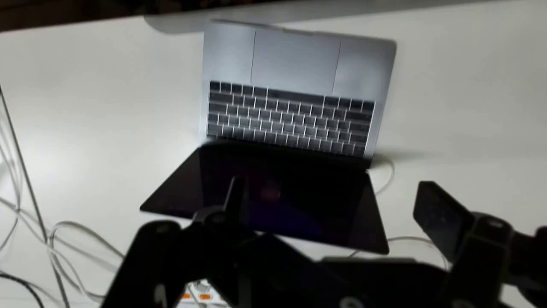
the trackpad at pixel (295, 58) longest dimension ... 134 millimetres
the trackpad at pixel (295, 58) - width ... 87 millimetres
